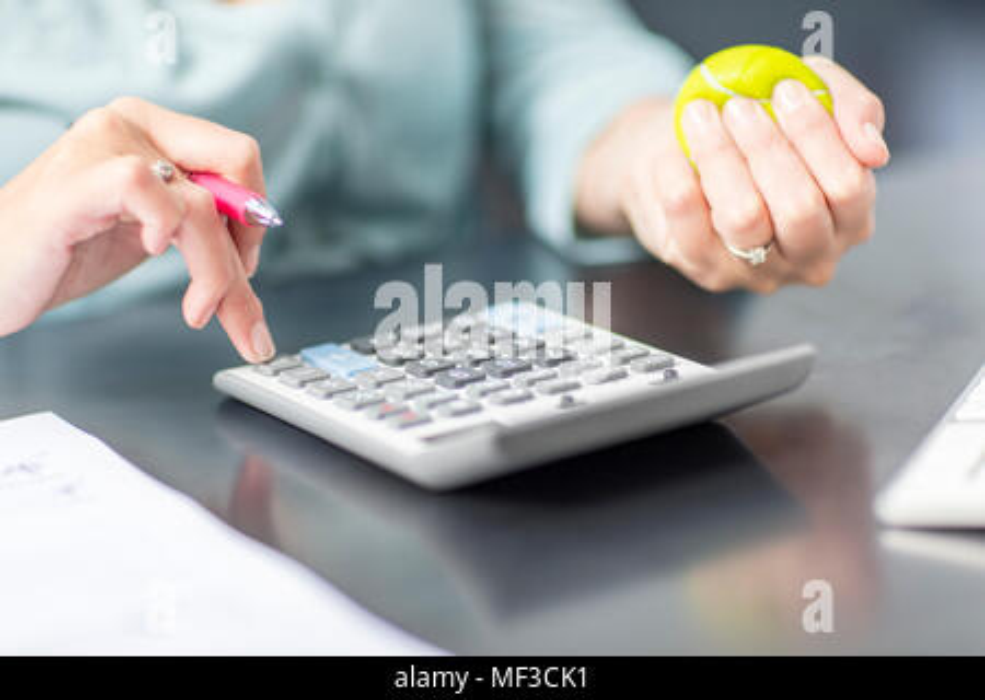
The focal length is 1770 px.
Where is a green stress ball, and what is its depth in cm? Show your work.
Pixel: (745, 79)
Opposite edges: (677, 95), (813, 71)
Span in the image = sqrt((813 - 677)**2 + (95 - 71)**2) = 138 px
Real span ~ 5.1 cm
Depth = focal length * real span / span in the image = 1770 * 5.1 / 138 = 65.4 cm
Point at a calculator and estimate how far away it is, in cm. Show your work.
Pixel: (500, 390)
Opposite edges: (219, 390), (806, 377)
Span in the image = sqrt((806 - 219)**2 + (390 - 377)**2) = 587 px
Real span ~ 19.1 cm
Depth = focal length * real span / span in the image = 1770 * 19.1 / 587 = 57.6 cm
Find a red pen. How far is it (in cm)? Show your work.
Pixel: (237, 200)
Opposite edges: (189, 173), (281, 224)
Span in the image = sqrt((281 - 189)**2 + (224 - 173)**2) = 105 px
Real span ~ 3.7 cm
Depth = focal length * real span / span in the image = 1770 * 3.7 / 105 = 62.4 cm
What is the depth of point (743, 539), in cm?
51.2
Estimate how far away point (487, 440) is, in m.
0.524
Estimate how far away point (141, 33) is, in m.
0.831
